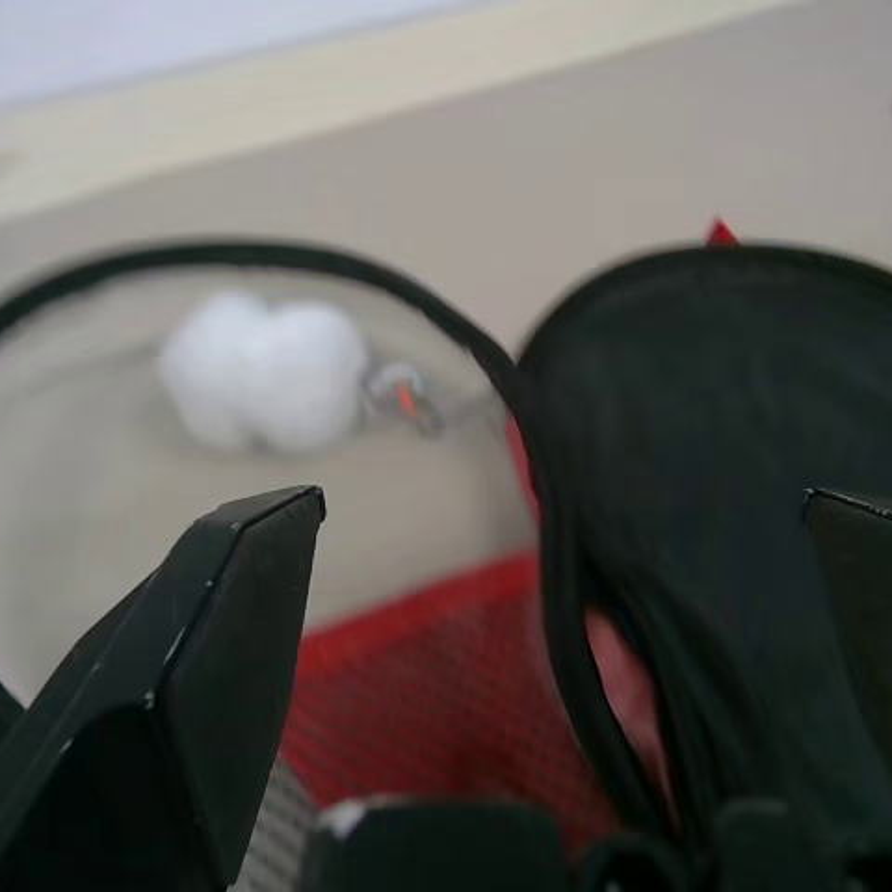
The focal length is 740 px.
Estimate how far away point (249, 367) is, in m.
0.21
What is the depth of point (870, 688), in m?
0.09
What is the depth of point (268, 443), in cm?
22.3
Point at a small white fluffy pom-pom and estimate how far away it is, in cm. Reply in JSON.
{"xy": [201, 357], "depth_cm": 21.1}
